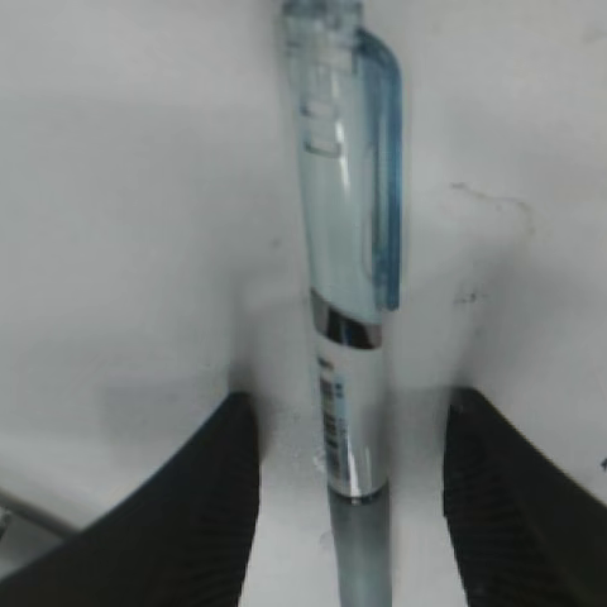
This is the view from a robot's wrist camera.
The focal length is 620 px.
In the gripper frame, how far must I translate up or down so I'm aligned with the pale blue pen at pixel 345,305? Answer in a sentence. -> You need 1.1 in up.
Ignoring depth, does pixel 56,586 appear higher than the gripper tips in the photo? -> No.
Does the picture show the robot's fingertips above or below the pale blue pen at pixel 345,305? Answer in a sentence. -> The robot's fingertips appear below the pale blue pen at pixel 345,305 in the picture.
